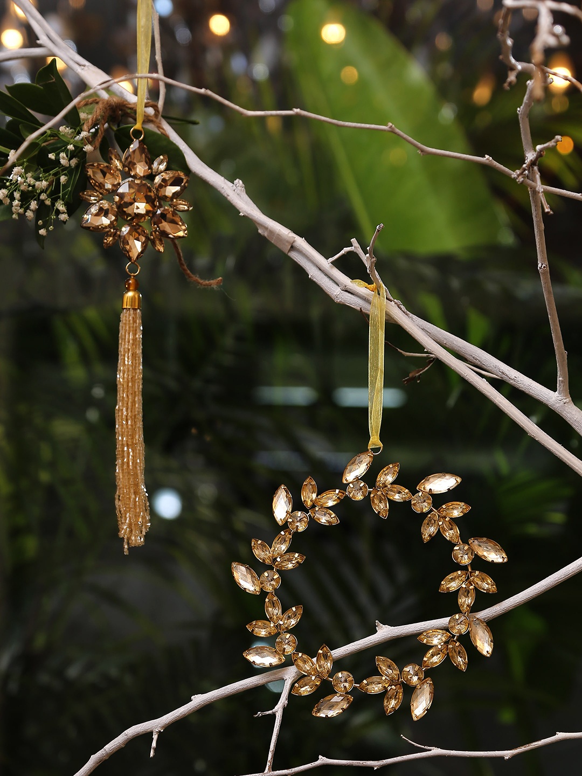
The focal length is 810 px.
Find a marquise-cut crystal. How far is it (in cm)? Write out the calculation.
Position in the image: (438, 483)
Opposite edges: (417, 486), (460, 479)
Apparent size = sqrt((460 - 417)^2 + (486 - 479)^2) = 44 px
Actual size: about 1.7 cm
Depth = focal length * actual size / apparent size = 810 * 1.7 / 44 = 31.3 cm
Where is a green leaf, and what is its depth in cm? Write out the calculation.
Position in the image: (154, 146)
Opposite edges: (116, 129), (187, 165)
Apparent size = sqrt((187 - 116)^2 + (165 - 129)^2) = 80 px
Actual size: about 3.3 cm
Depth = focal length * actual size / apparent size = 810 * 3.3 / 80 = 33.4 cm
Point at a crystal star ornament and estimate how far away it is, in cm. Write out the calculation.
Position in the image: (134, 200)
Opposite edges: (109, 149), (162, 251)
Apparent size = sqrt((162 - 109)^2 + (251 - 149)^2) = 115 px
Actual size: about 4.7 cm
Depth = focal length * actual size / apparent size = 810 * 4.7 / 115 = 33.1 cm
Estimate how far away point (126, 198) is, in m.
0.324
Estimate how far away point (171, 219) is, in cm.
33.4
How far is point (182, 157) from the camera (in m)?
0.339
